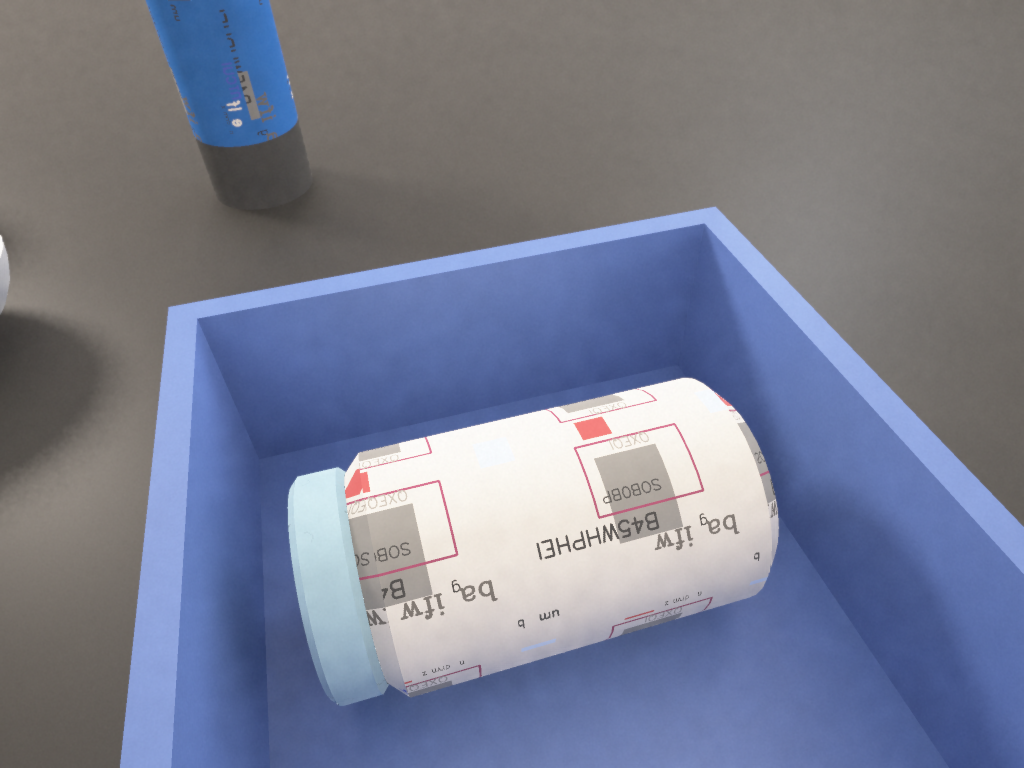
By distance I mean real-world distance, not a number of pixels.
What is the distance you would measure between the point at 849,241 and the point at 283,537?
32.4 cm

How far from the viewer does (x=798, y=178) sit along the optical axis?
43.1cm

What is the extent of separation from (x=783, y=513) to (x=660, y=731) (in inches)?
3.55

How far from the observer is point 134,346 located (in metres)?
0.334

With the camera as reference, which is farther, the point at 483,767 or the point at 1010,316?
the point at 1010,316

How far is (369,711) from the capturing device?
20.8 centimetres

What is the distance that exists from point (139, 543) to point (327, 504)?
0.391 feet

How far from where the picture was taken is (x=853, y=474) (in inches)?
8.12

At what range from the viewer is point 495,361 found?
0.913 ft

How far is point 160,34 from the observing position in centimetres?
36.1

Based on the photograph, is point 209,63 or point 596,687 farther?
point 209,63

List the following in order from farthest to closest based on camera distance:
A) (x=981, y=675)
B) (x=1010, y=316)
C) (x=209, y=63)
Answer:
(x=209, y=63) > (x=1010, y=316) > (x=981, y=675)

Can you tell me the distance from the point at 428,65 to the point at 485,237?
26.5cm

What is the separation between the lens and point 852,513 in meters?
0.211

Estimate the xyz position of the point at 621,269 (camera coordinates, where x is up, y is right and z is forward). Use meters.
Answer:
(0.043, 0.041, 0.264)

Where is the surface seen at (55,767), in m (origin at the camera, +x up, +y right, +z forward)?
(-0.111, -0.132, 0.202)

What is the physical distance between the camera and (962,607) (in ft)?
0.575
